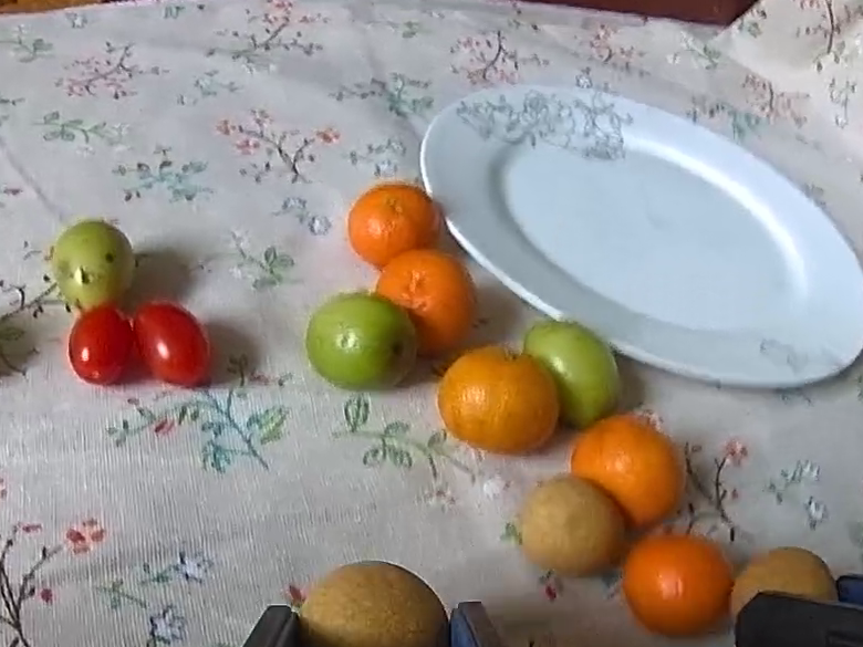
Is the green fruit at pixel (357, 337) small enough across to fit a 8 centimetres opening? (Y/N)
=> Y.
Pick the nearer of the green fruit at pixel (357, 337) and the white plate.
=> The green fruit.
